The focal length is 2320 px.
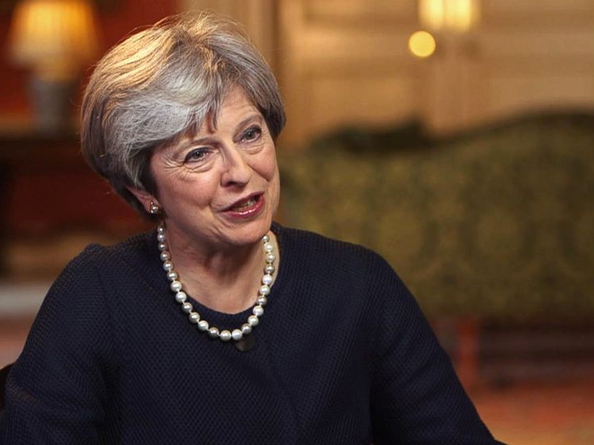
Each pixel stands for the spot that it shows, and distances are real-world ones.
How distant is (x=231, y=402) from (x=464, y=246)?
571 centimetres

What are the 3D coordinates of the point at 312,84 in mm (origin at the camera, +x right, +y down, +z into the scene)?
(99, -908, 15289)

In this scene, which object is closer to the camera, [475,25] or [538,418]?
[538,418]

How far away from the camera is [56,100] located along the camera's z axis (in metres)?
15.0

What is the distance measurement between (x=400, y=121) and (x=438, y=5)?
0.82 meters

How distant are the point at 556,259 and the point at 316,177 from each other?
3.10 ft

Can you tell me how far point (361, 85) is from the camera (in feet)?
50.4

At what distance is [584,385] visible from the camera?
9122mm

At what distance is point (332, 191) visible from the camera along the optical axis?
856 centimetres

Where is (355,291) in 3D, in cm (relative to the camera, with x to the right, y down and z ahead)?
(8, 9, 314)

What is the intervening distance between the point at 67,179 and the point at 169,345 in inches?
526

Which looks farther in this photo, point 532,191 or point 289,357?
point 532,191

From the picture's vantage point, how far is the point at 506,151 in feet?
27.7

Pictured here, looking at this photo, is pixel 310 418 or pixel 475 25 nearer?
pixel 310 418

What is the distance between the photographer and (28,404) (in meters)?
2.80

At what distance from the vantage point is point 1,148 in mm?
14969

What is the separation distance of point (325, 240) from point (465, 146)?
5.28 meters

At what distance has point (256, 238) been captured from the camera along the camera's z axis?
292cm

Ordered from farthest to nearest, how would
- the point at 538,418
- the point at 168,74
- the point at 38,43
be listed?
the point at 38,43 > the point at 538,418 > the point at 168,74

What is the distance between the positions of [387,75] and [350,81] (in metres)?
0.25

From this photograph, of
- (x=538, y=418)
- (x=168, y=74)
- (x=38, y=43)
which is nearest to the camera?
(x=168, y=74)

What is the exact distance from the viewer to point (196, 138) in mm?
2831

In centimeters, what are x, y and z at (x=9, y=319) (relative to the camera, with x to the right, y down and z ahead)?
(-159, 54, 1286)
